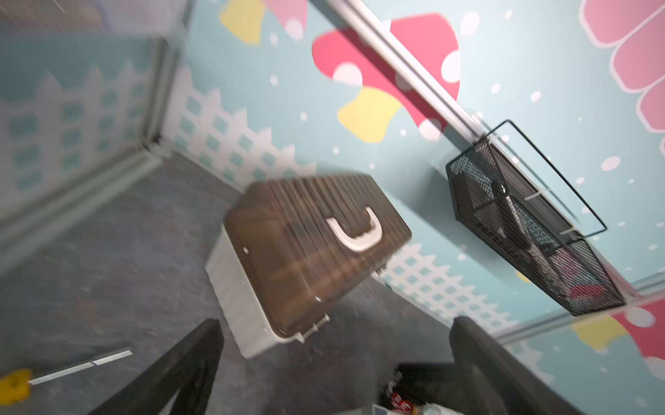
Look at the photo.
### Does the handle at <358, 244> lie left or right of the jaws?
Right for the handle at <358, 244>.

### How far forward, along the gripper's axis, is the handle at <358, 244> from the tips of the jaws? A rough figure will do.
222 mm ahead.

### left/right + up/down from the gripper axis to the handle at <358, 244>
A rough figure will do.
Go 34 mm to the right and 124 mm down.

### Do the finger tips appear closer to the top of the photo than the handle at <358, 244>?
No.

